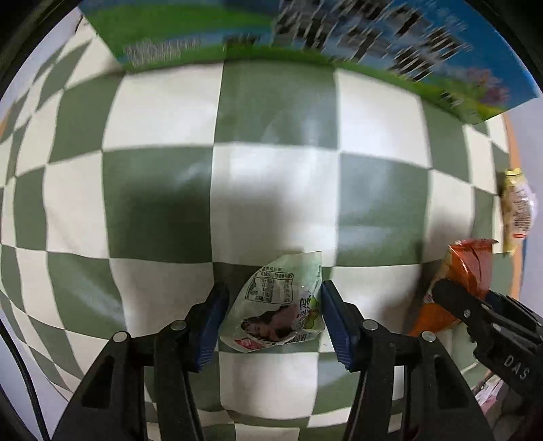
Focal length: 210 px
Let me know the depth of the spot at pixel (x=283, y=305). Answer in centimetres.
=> Around 9.4 cm
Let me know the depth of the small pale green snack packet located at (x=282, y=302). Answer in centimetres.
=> Around 9.5 cm
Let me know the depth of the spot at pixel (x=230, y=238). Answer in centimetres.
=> Around 12.2 cm
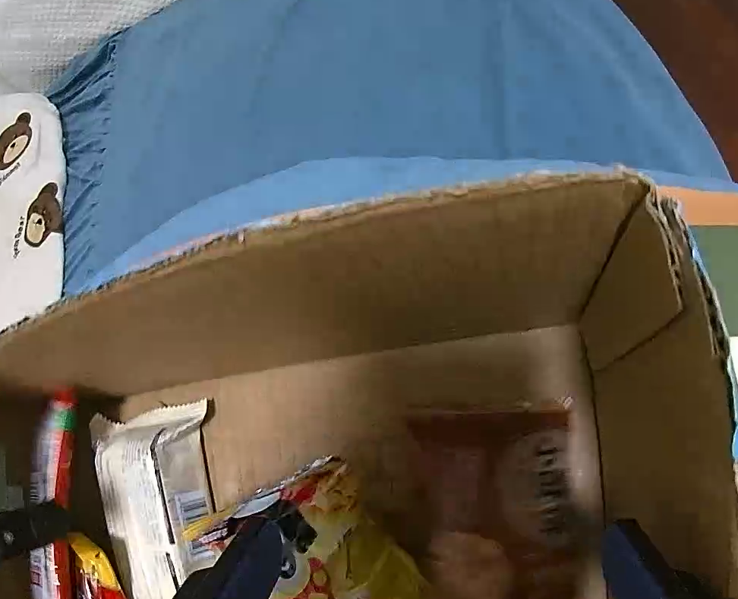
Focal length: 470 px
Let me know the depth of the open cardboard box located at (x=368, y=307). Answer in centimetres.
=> Around 14.8 cm
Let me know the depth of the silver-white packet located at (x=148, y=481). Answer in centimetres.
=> Around 18.4 cm
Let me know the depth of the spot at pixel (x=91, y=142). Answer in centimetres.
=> Around 96.7 cm
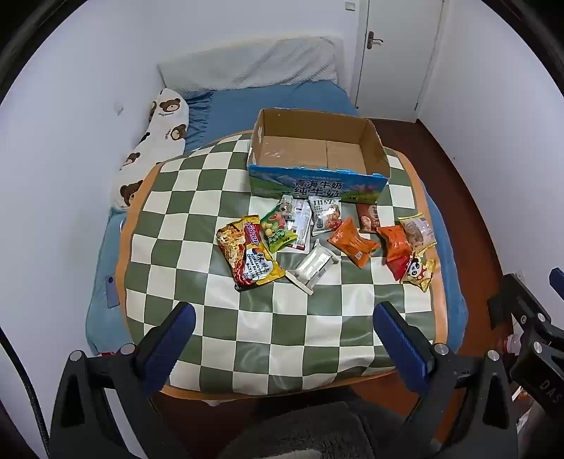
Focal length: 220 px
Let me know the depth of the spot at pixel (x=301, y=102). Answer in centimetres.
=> Around 130.8 cm
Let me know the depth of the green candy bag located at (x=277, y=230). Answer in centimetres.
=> Around 49.4 cm
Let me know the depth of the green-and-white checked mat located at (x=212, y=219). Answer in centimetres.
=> Around 51.0 cm
